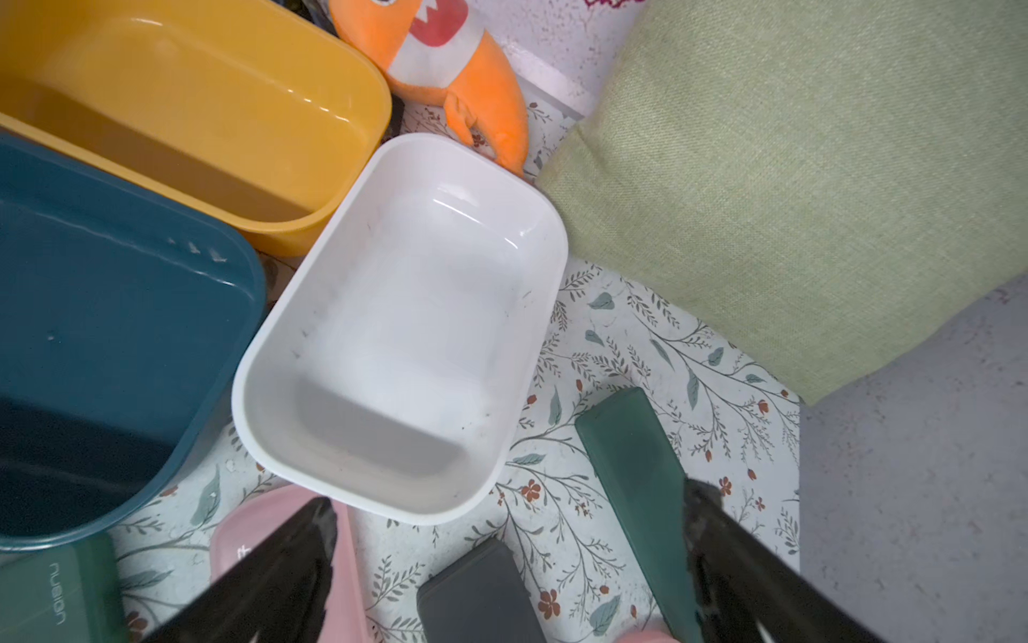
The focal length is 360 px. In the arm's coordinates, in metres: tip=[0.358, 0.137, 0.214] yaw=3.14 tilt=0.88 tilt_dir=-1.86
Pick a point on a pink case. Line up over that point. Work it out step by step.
Pink case: at (248, 525)
Going straight down, the gripper lands at: (427, 482)
Error right in the image: about -0.107 m
Error up in the image: about -0.022 m
Image right, in the arm's axes = (cos(yaw), sin(yaw)) = (cos(3.14), sin(3.14)) = (-1.000, 0.002)
Image up, in the arm's axes = (-sin(yaw), cos(yaw)) = (-0.002, -1.000)
Move = error right * image right + error up * image up = -0.107 * (-1.000, 0.002) + (-0.022) * (-0.002, -1.000) = (0.107, 0.022) m
Target = tip + move = (0.358, 0.137) + (0.107, 0.022) = (0.465, 0.159) m
Distance to move = sqrt(0.107^2 + 0.022^2) = 0.109 m
Lined up to begin with (within 0.02 m)? 0.109 >= 0.02, so no
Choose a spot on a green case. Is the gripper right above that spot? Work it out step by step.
Green case: at (637, 465)
Going straight down, the gripper lands at: (427, 482)
Error right in the image: about 0.177 m
Error up in the image: about 0.012 m
Image right, in the arm's axes = (cos(yaw), sin(yaw)) = (cos(3.14), sin(3.14)) = (-1.000, 0.002)
Image up, in the arm's axes = (-sin(yaw), cos(yaw)) = (-0.002, -1.000)
Move = error right * image right + error up * image up = 0.177 * (-1.000, 0.002) + 0.012 * (-0.002, -1.000) = (-0.177, -0.012) m
Target = tip + move = (0.358, 0.137) + (-0.177, -0.012) = (0.181, 0.125) m
Distance to move = sqrt((-0.177)^2 + (-0.012)^2) = 0.177 m
Lined up (within 0.02 m)? 0.177 >= 0.02, so no
